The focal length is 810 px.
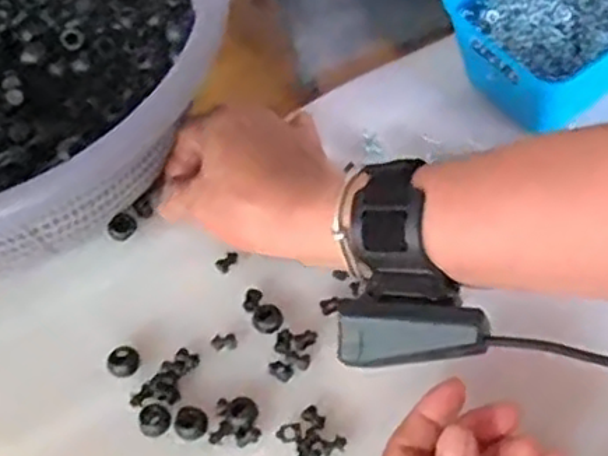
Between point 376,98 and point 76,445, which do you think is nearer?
point 76,445

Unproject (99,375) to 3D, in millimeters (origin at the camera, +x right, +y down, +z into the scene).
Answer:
(-99, 75, 441)

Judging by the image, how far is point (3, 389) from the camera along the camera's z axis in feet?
1.441

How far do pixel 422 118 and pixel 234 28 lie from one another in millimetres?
139

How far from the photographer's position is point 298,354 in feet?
1.430

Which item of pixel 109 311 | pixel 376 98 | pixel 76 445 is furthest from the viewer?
pixel 376 98

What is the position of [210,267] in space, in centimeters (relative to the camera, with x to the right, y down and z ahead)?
(-4.9, 2.2, 47.4)

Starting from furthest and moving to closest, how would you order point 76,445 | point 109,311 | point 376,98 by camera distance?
1. point 376,98
2. point 109,311
3. point 76,445

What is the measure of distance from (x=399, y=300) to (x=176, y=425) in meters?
0.129

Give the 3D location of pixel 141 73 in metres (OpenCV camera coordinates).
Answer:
(-0.085, -0.085, 0.472)

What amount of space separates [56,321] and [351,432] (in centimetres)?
17.0

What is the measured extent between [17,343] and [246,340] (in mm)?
116

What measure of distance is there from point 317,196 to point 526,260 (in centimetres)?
12.1

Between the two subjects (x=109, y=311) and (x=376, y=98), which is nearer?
(x=109, y=311)

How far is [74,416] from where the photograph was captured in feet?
1.403

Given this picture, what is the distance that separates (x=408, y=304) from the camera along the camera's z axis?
0.378 metres

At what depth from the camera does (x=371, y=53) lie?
0.559 metres

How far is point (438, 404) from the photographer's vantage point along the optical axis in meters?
0.373

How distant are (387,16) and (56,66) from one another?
22.2cm

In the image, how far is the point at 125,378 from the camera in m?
0.439

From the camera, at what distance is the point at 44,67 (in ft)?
1.538

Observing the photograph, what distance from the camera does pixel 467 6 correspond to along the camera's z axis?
0.491 m
